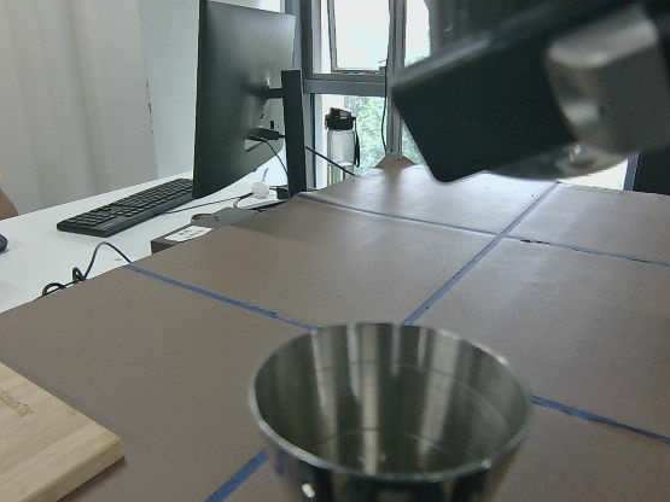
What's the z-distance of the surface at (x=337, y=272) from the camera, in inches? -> Roughly 29.6 in.
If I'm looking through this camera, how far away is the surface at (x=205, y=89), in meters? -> Roughly 0.896 m.
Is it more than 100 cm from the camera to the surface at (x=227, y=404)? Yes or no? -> No.
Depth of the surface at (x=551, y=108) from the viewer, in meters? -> Roughly 0.088 m.
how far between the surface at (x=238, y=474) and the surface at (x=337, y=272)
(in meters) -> Roughly 0.380 m.
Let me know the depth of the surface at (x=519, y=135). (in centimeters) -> Roughly 9.2 cm.
